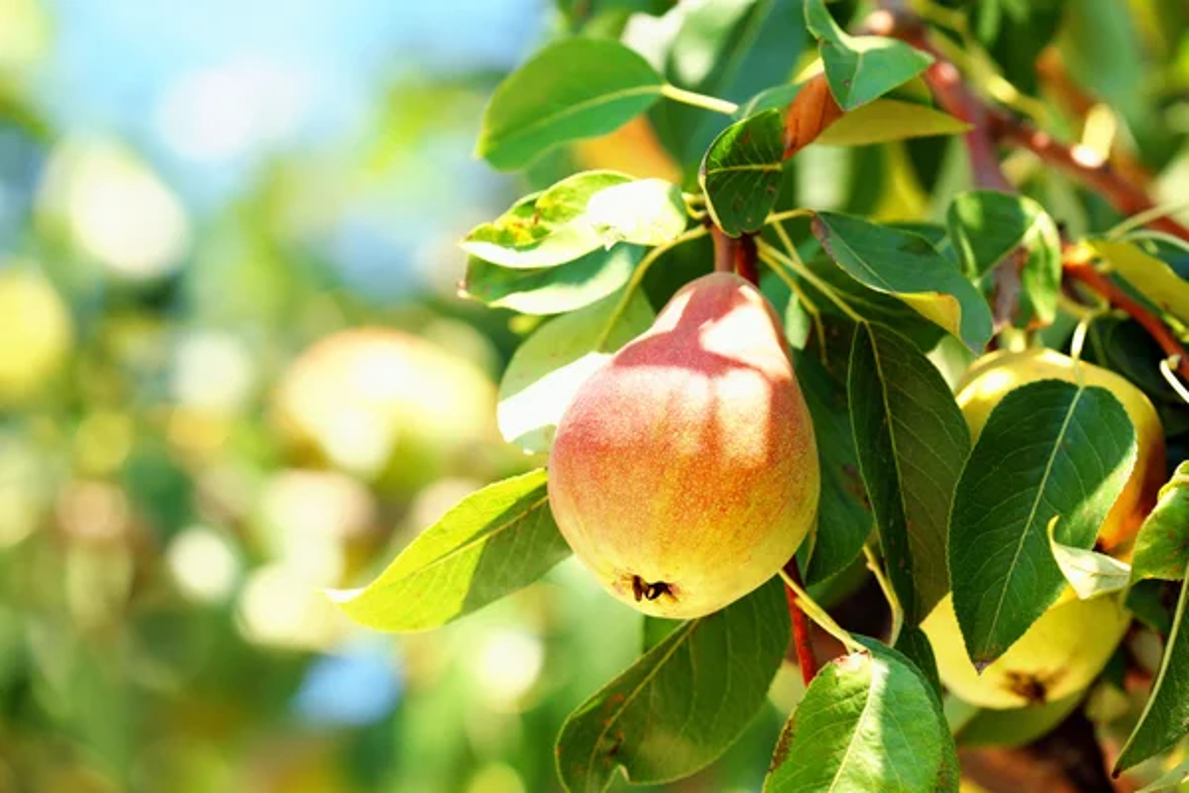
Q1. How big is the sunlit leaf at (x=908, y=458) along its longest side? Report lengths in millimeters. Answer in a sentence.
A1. It's about 76 mm long.

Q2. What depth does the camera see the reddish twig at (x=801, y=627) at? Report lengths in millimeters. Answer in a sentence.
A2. The reddish twig at (x=801, y=627) sits about 626 mm away.

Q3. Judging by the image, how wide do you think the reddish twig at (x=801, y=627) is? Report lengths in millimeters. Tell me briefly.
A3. 5 mm

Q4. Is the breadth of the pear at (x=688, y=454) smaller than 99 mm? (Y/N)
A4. Y.

